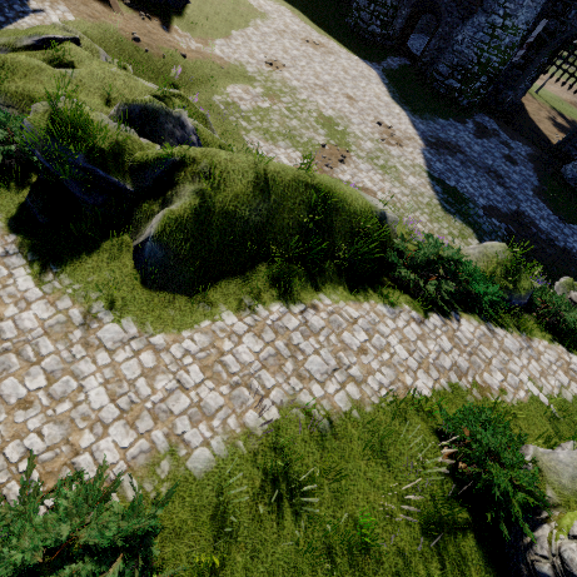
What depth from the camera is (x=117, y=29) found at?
581 inches

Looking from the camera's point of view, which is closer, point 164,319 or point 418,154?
point 164,319

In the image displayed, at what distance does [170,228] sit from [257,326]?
8.85ft

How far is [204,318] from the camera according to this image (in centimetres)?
802

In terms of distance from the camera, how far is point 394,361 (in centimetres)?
895

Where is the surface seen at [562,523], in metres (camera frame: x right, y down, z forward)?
(4.46, 3.80, 7.23)

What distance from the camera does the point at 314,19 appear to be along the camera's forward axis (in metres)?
27.9

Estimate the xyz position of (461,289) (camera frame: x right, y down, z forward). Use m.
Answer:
(4.69, -0.02, 11.29)

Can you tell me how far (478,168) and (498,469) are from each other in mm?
19177

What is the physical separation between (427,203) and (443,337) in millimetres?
9805

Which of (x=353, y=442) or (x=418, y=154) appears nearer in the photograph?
(x=353, y=442)

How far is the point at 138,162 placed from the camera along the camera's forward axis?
8.64 meters

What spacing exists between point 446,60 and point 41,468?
31462 millimetres

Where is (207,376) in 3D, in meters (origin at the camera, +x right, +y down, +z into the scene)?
(-1.48, 1.55, 7.31)

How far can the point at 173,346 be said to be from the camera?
746cm

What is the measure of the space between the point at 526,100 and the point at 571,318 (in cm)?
2933

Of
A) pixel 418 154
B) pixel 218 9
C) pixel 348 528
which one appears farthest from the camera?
pixel 218 9

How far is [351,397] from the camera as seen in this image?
7.98m

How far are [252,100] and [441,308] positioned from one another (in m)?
13.4

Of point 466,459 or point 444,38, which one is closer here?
point 466,459

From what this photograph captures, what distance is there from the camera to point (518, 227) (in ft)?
66.7

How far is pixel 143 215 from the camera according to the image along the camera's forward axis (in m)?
8.61

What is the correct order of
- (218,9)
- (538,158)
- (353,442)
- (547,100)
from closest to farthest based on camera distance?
(353,442) < (218,9) < (538,158) < (547,100)
